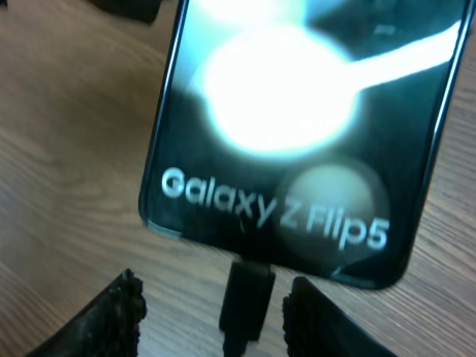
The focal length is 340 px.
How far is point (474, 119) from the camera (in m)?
0.311
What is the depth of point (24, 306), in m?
0.339
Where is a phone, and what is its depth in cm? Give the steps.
Location: (311, 67)
Opposite edges: (165, 70), (438, 141)
Size in the image = sqrt((438 - 165)^2 + (141 - 70)^2) = 282 px
Real size ≈ 6.8 cm
Depth = focal length * real size / size in the image = 340 * 6.8 / 282 = 8.2 cm
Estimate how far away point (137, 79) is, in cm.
37.4
